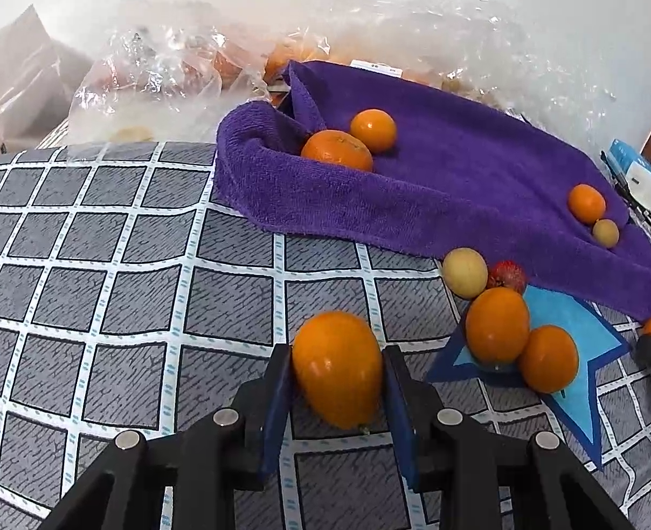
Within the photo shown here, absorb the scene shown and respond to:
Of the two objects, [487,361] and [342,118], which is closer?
[487,361]

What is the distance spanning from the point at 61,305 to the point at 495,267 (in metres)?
0.217

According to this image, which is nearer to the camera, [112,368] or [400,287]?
[112,368]

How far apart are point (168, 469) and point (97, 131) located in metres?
0.245

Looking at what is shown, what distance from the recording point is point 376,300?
150 millimetres

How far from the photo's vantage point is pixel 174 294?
13.2cm

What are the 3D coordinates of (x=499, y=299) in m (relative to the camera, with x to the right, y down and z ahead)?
(0.076, 0.015, 0.129)

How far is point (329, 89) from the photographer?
0.922 ft

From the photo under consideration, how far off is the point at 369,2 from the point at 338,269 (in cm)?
33.4

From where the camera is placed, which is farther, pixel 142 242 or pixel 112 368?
pixel 142 242

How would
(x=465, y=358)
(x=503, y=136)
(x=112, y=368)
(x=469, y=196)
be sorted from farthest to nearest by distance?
(x=503, y=136)
(x=469, y=196)
(x=465, y=358)
(x=112, y=368)

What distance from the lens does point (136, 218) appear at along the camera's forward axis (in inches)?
6.28

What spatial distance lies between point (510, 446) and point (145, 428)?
0.375 feet

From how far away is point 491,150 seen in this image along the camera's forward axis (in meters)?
0.286

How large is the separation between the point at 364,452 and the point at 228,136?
150mm

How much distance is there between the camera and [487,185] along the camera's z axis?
0.768ft

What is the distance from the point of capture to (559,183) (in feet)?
0.904

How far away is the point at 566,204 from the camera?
0.812 ft

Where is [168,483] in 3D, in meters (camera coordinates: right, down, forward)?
(-0.039, 0.053, 0.062)

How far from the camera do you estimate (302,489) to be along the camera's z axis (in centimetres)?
9.2

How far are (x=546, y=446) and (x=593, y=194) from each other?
0.272 meters

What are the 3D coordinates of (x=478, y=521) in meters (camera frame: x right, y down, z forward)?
(0.027, 0.047, 0.042)

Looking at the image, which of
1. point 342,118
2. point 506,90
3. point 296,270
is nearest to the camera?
point 296,270
